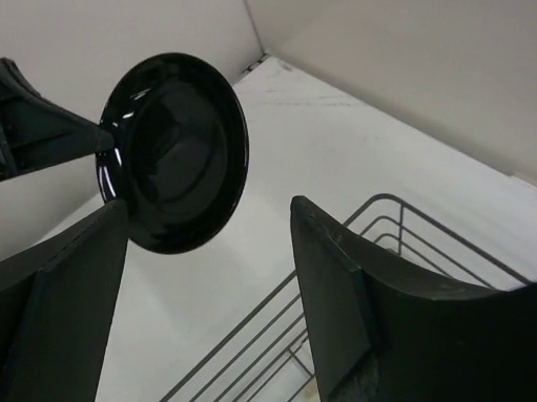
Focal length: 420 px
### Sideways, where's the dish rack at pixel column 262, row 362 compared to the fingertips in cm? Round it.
right by 5

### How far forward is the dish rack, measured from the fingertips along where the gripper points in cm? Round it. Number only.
4

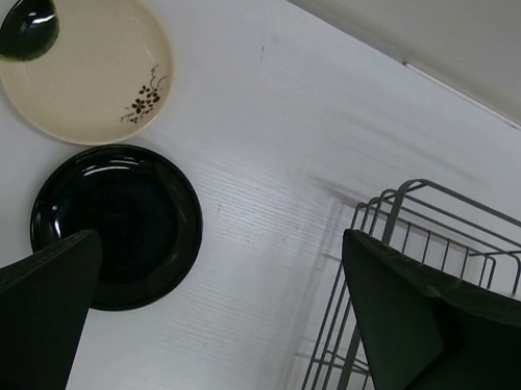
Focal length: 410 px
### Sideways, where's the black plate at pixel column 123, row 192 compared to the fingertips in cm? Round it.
left by 10

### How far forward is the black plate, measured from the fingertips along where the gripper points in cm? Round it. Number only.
16

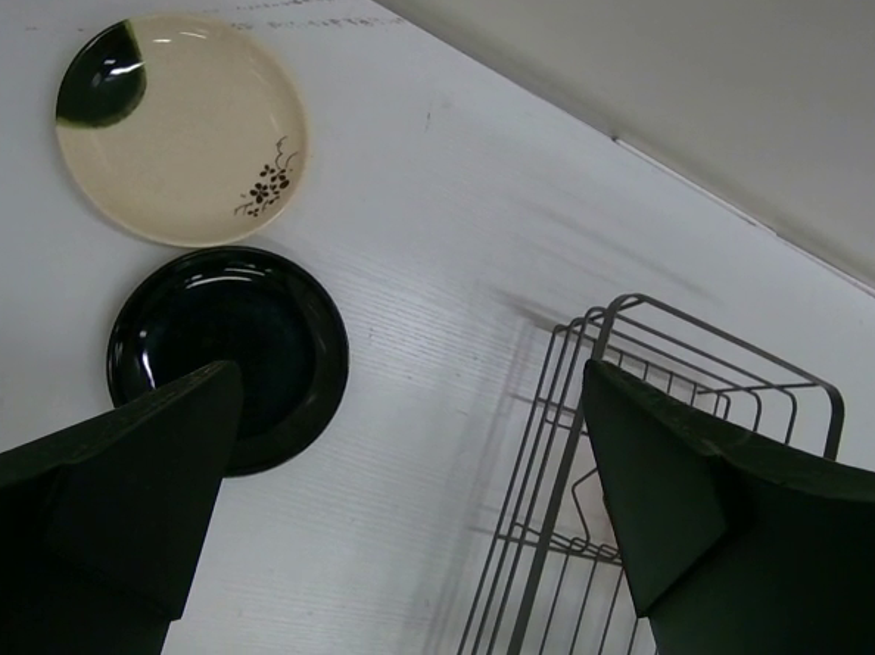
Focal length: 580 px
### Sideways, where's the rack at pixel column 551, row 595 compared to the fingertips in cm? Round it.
right by 11

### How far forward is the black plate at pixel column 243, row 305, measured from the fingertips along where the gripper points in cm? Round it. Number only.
16

